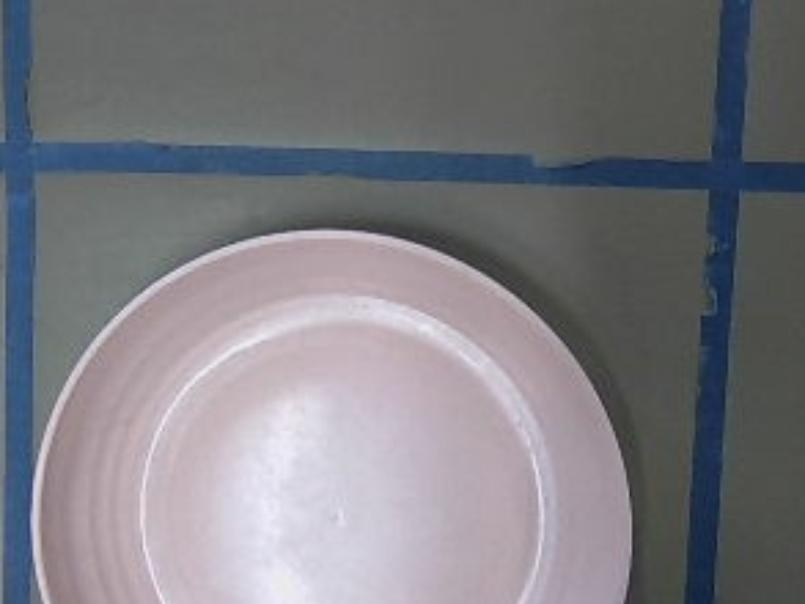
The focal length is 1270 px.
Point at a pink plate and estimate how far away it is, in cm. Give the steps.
Pixel: (333, 501)
Edge pixels: (34, 527), (630, 527)
Span in the image = 630 − 34 = 596 px
Physical span ≈ 20.7 cm
Distance = focal length × physical span ÷ span in the image = 1270 × 20.7 ÷ 596 = 44.1 cm
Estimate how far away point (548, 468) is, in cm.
44.4
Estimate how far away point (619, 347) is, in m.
0.440
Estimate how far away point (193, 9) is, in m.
0.439
